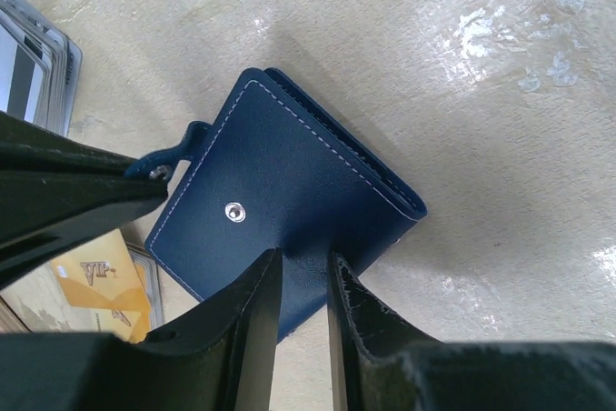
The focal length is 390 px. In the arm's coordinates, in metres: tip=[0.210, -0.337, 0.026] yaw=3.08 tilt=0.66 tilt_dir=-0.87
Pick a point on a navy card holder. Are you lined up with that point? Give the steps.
Navy card holder: pixel (285, 187)
Spot straight below the gripper: (305, 259)
Gap right in the image ~ -0.008 m
Gap up in the image ~ 0.028 m
Image right, in the arm's axes = (cos(yaw), sin(yaw)) = (cos(3.08), sin(3.08)) = (-0.998, 0.062)
Image up, in the arm's axes = (-sin(yaw), cos(yaw)) = (-0.062, -0.998)
Move = gap right * image right + gap up * image up = -0.008 * (-0.998, 0.062) + 0.028 * (-0.062, -0.998) = (0.006, -0.028) m
Goal = tip + move = (0.210, -0.337) + (0.006, -0.028) = (0.216, -0.365) m
Distance to move = sqrt(0.006**2 + (-0.028)**2) = 0.029 m
Lined up (within 0.02 m)? 0.029 >= 0.02, so no
